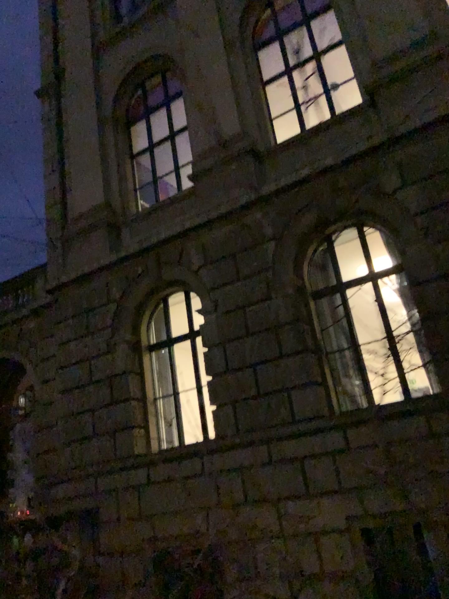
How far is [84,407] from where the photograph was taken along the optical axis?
3.45 feet

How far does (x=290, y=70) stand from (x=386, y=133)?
190 mm

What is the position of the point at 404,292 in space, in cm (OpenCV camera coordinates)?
(60, 0, 167)

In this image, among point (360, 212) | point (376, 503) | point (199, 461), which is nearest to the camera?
point (360, 212)

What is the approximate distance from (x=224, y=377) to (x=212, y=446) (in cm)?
19

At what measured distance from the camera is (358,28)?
30.9 inches

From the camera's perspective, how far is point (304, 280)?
0.89 meters

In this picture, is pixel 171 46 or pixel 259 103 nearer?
pixel 259 103

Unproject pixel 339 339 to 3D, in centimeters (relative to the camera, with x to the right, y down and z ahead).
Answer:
(21, 8, 91)

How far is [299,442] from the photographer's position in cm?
116

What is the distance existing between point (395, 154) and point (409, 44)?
236mm

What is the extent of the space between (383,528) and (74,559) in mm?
1003

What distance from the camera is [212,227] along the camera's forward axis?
92 cm

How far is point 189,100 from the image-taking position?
2.88ft

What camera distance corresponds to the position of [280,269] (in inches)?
37.0

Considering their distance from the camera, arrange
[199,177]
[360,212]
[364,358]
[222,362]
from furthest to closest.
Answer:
[364,358], [222,362], [199,177], [360,212]

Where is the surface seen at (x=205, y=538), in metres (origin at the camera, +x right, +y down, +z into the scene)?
(-0.04, 0.50, 1.01)

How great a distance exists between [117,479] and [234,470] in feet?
1.02

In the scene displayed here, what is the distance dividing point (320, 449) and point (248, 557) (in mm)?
283

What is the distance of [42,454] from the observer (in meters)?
1.31

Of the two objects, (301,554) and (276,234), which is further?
(301,554)

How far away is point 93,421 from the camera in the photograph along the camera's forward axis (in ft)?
3.40

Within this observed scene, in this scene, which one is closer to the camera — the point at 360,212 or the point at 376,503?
the point at 360,212
